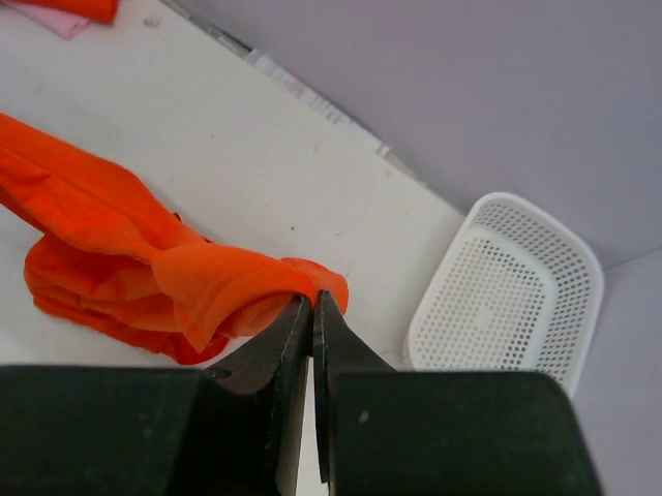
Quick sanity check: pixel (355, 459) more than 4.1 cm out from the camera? no
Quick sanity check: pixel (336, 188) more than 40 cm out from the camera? yes
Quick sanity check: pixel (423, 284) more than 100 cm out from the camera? no
